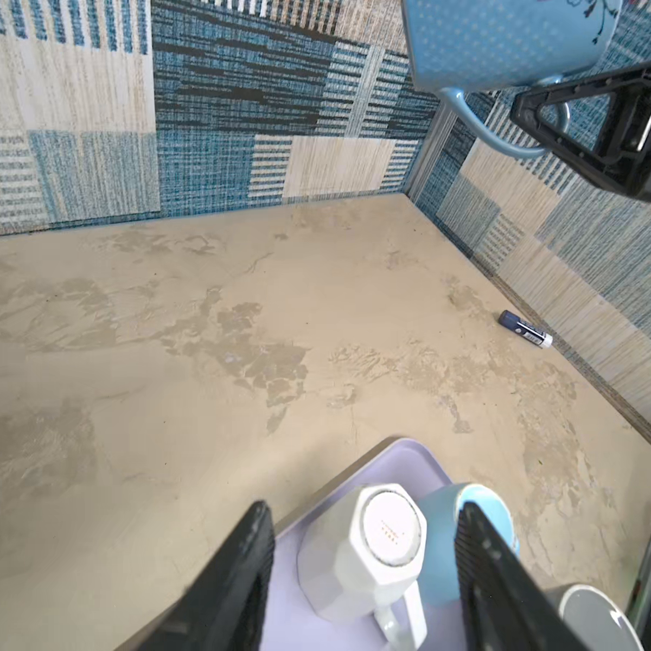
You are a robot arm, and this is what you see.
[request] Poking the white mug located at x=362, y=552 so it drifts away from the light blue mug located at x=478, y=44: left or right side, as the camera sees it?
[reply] right
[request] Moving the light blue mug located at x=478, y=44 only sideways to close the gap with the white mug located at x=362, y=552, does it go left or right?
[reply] left
